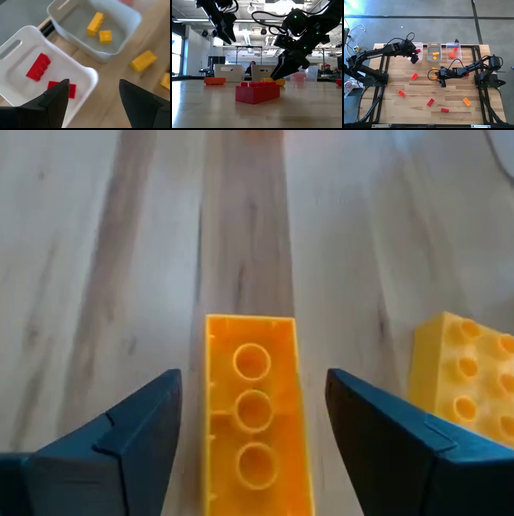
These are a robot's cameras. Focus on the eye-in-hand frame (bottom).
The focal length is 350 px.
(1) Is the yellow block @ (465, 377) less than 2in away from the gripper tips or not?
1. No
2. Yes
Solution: 1
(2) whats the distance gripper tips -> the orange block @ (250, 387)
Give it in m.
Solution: 0.006m
